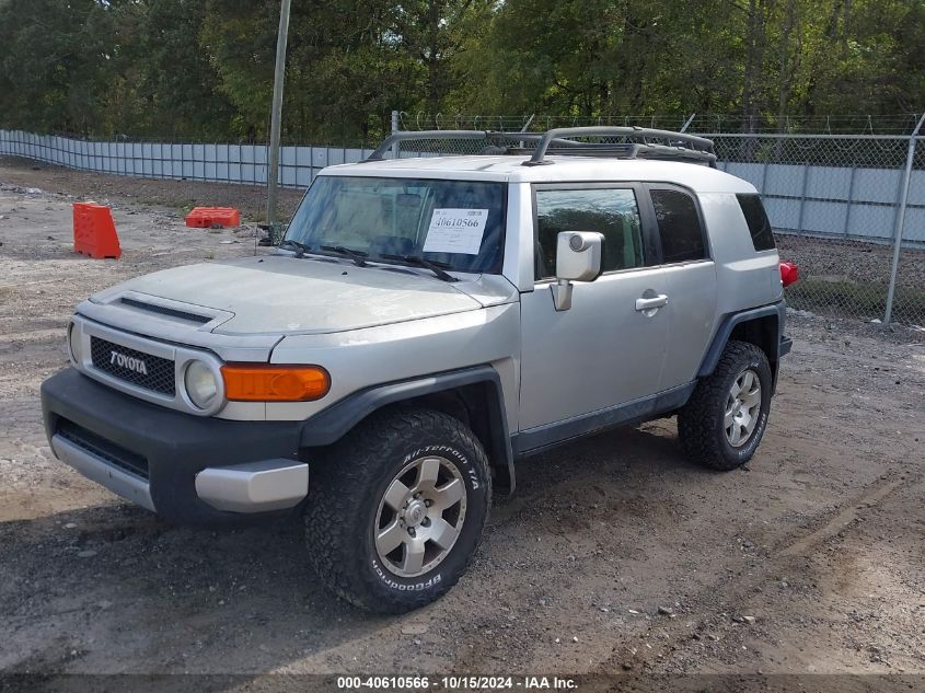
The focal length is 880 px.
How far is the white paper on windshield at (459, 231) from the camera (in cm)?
428.9
